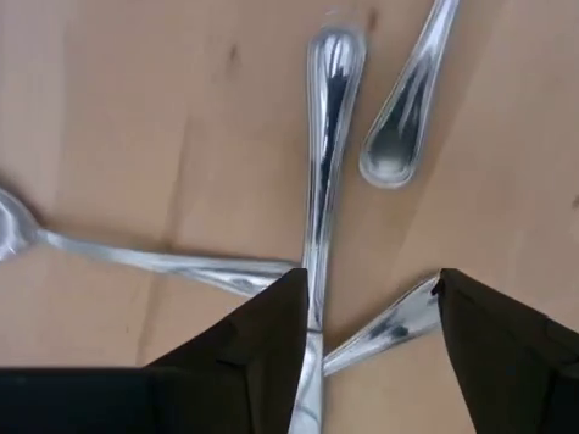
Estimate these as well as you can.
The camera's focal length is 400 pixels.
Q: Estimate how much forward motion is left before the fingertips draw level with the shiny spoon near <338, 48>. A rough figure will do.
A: 5cm
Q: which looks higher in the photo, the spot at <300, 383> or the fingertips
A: the fingertips
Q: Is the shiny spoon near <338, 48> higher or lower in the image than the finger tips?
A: higher
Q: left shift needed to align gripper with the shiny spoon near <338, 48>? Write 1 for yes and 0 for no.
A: 1
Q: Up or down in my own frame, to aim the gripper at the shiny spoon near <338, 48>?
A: up
